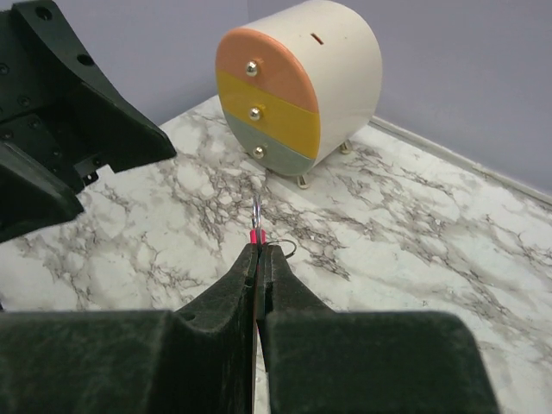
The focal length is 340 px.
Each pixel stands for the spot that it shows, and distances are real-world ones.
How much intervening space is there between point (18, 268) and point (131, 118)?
20.39 inches

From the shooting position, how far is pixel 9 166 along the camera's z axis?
13.0 cm

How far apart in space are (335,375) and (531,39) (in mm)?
628

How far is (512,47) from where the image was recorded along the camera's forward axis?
50.1cm

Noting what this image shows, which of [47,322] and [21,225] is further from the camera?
[21,225]

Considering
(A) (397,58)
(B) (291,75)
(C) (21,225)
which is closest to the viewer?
(C) (21,225)

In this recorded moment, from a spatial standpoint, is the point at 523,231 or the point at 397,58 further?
the point at 397,58

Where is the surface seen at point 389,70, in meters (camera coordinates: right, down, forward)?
(0.220, -0.273, 0.665)

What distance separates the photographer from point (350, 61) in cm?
48.6

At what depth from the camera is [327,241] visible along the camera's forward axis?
20.95 inches

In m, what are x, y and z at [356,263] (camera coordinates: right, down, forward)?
(0.117, 0.081, 0.504)

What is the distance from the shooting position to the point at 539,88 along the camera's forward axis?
1.659ft

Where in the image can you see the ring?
(257,211)

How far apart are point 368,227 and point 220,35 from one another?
593 mm

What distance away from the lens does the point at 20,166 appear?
0.428ft

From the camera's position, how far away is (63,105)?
0.20 meters

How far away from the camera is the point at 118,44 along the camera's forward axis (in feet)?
2.16

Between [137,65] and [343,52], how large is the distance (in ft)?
1.50
